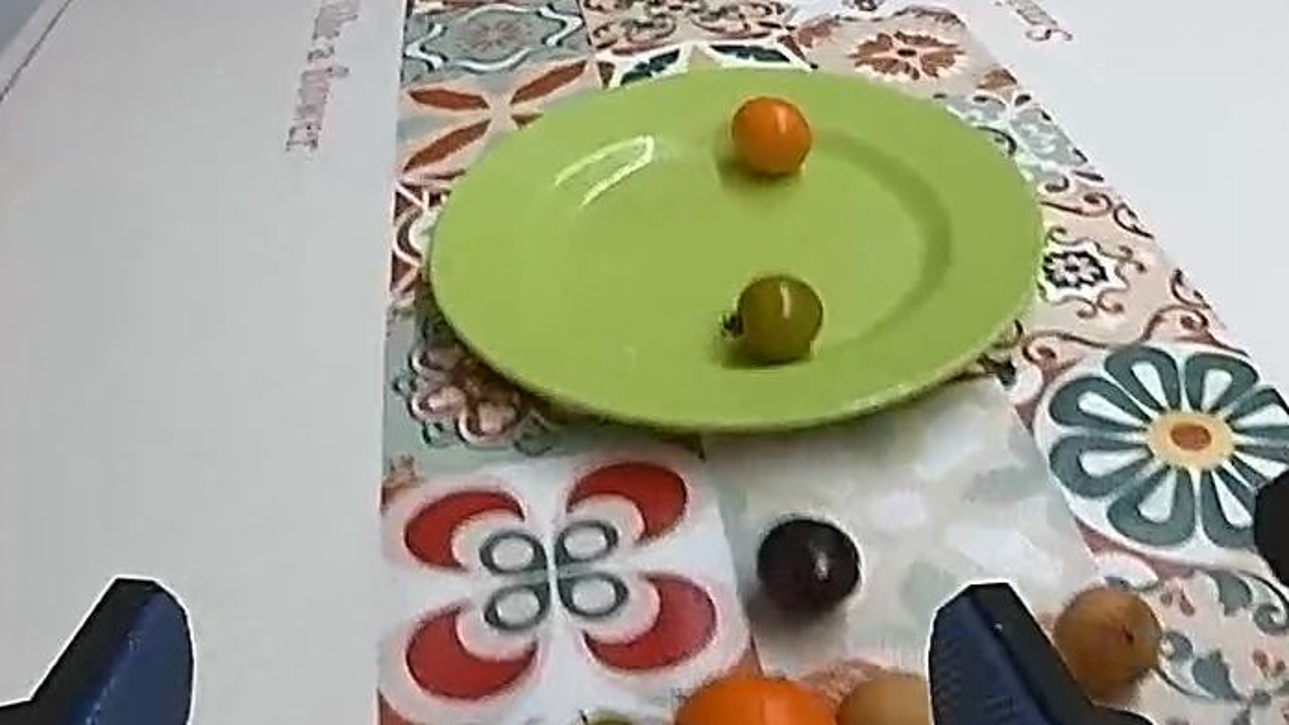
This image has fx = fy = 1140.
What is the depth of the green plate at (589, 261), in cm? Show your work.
Physical size ≈ 21.5 cm
Opposite edges: (429, 257), (1039, 241)
Apparent size = √((1039 - 429)² + (257 - 241)²) = 610 px
Depth = focal length · physical size / apparent size = 1140 · 21.5 / 610 = 40.2 cm
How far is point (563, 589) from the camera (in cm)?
30.6
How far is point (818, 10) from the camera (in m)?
0.58
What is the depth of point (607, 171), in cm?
45.6
